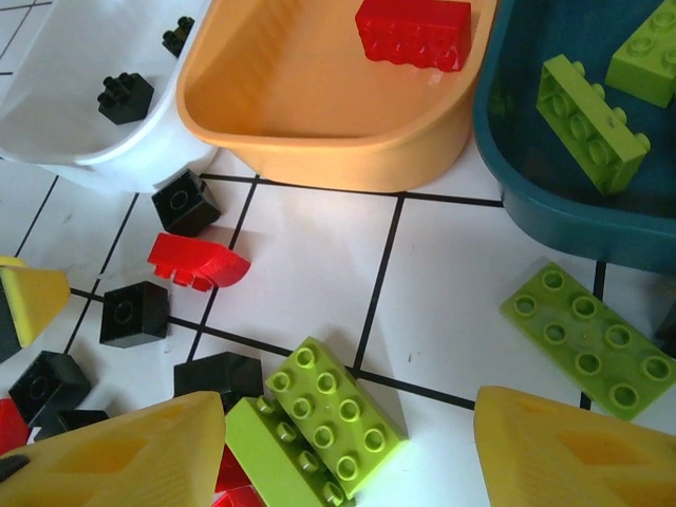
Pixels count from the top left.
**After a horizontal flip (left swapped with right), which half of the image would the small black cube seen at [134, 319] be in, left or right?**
Right.

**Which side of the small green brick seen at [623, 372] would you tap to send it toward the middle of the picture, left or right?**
Right.

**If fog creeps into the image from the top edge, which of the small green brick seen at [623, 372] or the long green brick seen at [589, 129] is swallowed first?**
The long green brick.

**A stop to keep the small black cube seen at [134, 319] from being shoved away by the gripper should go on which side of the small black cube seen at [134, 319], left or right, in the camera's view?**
Left.

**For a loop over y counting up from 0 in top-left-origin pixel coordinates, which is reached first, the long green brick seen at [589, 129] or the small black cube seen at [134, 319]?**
The long green brick.

